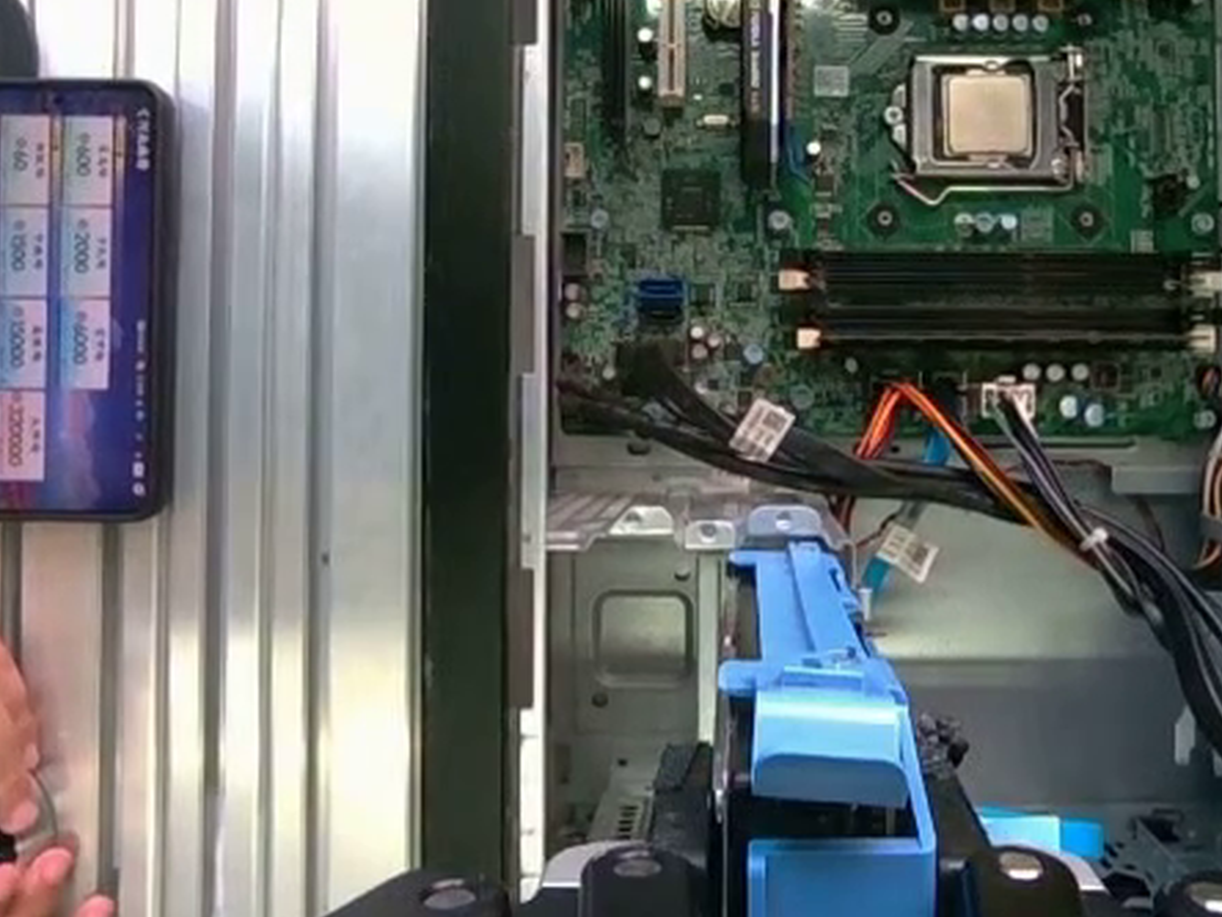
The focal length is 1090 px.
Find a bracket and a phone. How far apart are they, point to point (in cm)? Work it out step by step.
Bracket: at (824, 747), depth ~ 11.4 cm
Phone: at (61, 304), depth ~ 40.6 cm
Offset across the image ~ 27.1 cm
Depth offset = 40.6 - 11.4 = 29.2 cm
Straight-line distance = sqrt(offset across the image**2 + depth offset**2) = sqrt(27.1**2 + 29.2**2) = 39.8 cm
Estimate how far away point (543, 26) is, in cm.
25.6
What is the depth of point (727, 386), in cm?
39.8
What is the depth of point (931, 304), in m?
0.40
